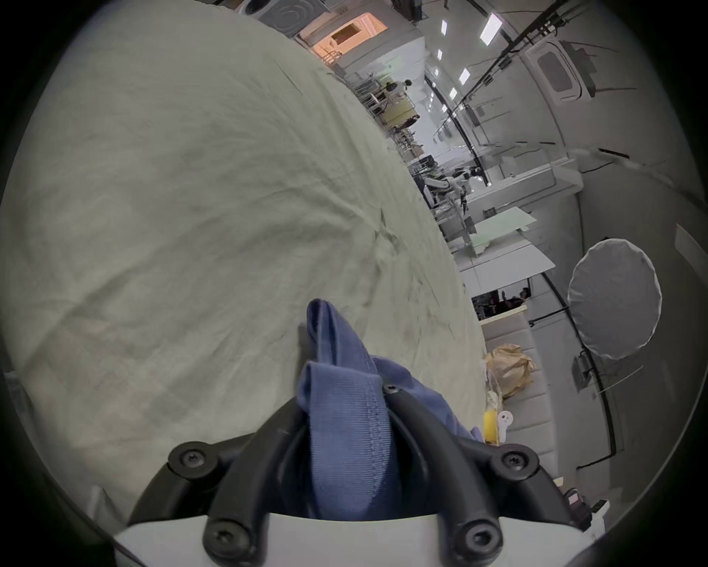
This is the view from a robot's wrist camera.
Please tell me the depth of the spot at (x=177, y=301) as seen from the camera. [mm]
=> The spot at (x=177, y=301) sits about 71 millimetres away.
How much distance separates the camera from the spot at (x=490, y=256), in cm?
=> Somewhere near 333.4 centimetres.
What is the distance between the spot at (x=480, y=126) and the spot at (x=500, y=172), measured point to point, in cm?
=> Around 179.6 centimetres, point to point.
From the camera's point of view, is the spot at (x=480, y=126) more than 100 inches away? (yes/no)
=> yes
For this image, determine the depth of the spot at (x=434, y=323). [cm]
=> Maybe 35.1 centimetres.
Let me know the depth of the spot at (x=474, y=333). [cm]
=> It's about 83.0 centimetres away.
